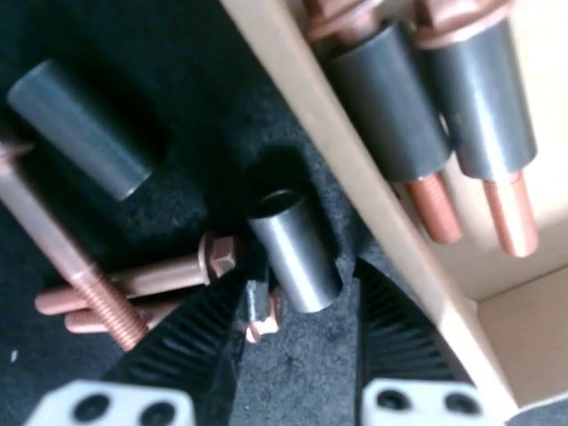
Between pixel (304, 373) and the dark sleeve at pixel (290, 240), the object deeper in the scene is pixel (304, 373).
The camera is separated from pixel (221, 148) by 122 millimeters.
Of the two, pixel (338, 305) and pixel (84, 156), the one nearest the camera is pixel (84, 156).
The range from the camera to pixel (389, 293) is 111 millimeters.
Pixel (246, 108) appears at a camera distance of 117 millimeters.
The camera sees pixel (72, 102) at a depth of 103 millimeters.
